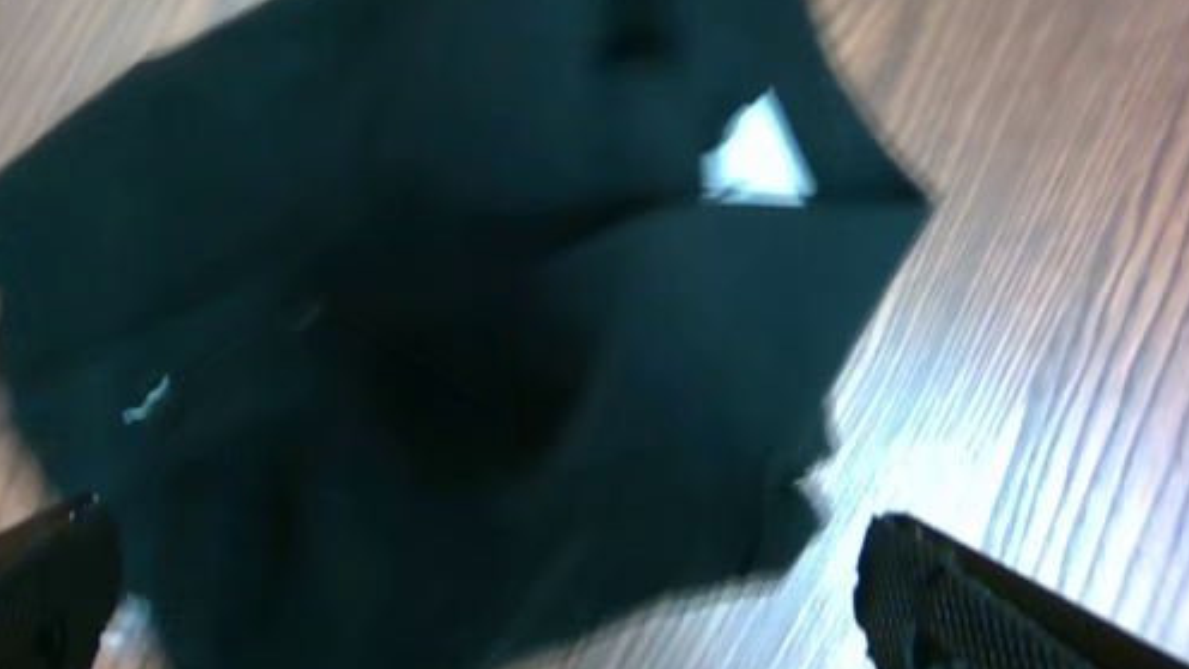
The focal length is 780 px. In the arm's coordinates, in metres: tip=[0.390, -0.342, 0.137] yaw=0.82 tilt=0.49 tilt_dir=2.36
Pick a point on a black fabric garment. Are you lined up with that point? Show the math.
Black fabric garment: at (360, 238)
Going straight down, the gripper lands at: (484, 392)
Gap right in the picture ≈ -0.038 m
Gap up in the picture ≈ 0.045 m
Picture right, in the arm's axes = (cos(yaw), sin(yaw)) = (cos(0.82), sin(0.82)) = (0.682, 0.731)
Picture up, in the arm's axes = (-sin(yaw), cos(yaw)) = (-0.731, 0.682)
Move = gap right × picture right + gap up × picture up = -0.038 × (0.682, 0.731) + 0.045 × (-0.731, 0.682) = (-0.059, 0.003) m
Target = tip + move = (0.390, -0.342) + (-0.059, 0.003) = (0.331, -0.339) m
Distance to move = √((-0.059)² + 0.003²) = 0.059 m
Lined up (within 0.02 m)? 0.059 ≥ 0.02, so no
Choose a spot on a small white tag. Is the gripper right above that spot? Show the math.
Small white tag: at (756, 171)
Going straight down, the gripper lands at: (484, 392)
Gap right in the picture ≈ 0.082 m
Gap up in the picture ≈ 0.067 m
Picture right, in the arm's axes = (cos(yaw), sin(yaw)) = (cos(0.82), sin(0.82)) = (0.682, 0.731)
Picture up, in the arm's axes = (-sin(yaw), cos(yaw)) = (-0.731, 0.682)
Move = gap right × picture right + gap up × picture up = 0.082 × (0.682, 0.731) + 0.067 × (-0.731, 0.682) = (0.007, 0.106) m
Target = tip + move = (0.390, -0.342) + (0.007, 0.106) = (0.397, -0.236) m
Distance to move = √(0.007² + 0.106²) = 0.106 m
Lined up (within 0.02 m)? 0.106 ≥ 0.02, so no
